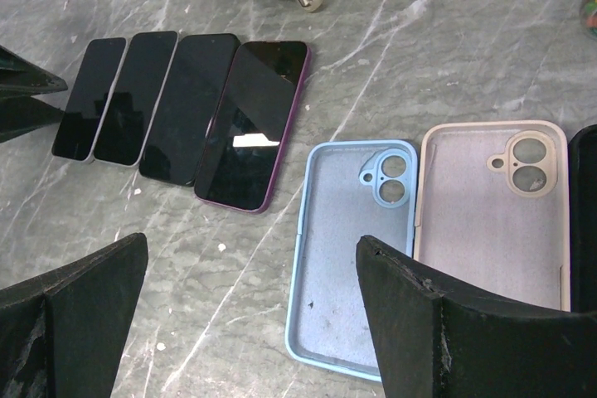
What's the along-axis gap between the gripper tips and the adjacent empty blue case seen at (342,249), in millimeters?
Close to 50 mm.

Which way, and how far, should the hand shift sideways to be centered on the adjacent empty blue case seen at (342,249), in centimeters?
Just about 5.9 cm right.

